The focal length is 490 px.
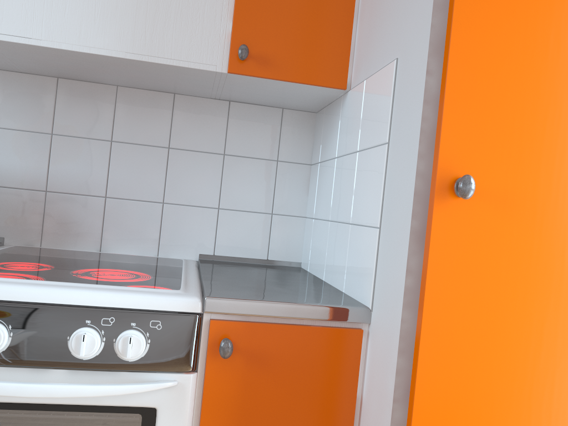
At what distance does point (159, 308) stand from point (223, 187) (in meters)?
0.74

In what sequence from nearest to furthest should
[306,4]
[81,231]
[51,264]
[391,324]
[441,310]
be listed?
[441,310]
[391,324]
[51,264]
[306,4]
[81,231]

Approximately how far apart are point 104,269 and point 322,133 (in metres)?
0.82

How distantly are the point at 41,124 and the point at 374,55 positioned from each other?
1066 mm

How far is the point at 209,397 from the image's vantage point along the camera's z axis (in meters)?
1.02

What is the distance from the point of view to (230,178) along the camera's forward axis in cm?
169

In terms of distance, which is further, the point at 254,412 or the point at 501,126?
the point at 254,412

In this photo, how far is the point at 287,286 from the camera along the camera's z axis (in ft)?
4.13

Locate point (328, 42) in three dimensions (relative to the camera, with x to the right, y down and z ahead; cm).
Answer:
(16, -46, 137)

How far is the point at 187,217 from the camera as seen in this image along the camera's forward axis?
5.47 ft

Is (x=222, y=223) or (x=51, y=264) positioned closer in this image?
(x=51, y=264)

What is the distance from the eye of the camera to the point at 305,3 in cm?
136

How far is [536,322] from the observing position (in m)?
0.84

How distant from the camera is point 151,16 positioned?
1304mm

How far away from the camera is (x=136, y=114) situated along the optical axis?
5.37 feet

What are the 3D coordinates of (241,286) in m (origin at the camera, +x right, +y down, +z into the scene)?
(-0.07, 0.19, 1.19)

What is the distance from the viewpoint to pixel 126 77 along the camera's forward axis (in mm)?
1500

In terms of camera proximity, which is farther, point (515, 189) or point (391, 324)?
point (391, 324)

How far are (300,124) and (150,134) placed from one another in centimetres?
52

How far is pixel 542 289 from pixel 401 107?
0.44 metres

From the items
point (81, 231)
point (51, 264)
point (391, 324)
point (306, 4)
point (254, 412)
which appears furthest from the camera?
point (81, 231)

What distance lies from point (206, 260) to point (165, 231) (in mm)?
170

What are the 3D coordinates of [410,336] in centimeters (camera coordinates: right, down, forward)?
(27, 25, 94)
